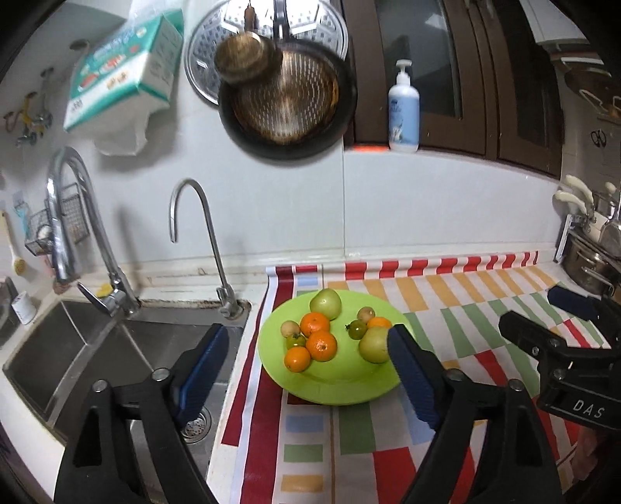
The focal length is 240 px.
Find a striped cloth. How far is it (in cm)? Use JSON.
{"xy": [302, 452], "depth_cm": 19.3}
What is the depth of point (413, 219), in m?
0.441
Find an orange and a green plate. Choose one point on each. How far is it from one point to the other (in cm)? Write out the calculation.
Orange: at (322, 345), depth: about 28.6 cm
Green plate: at (341, 380), depth: about 26.9 cm
Offset in the image plane: about 4.9 cm
Depth offset = 28.6 - 26.9 = 1.7 cm
Straight-line distance = sqrt(offset in the image plane^2 + depth offset^2) = sqrt(4.9^2 + 1.7^2) = 5.2 cm
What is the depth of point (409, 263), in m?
0.456
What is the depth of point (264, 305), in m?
0.422
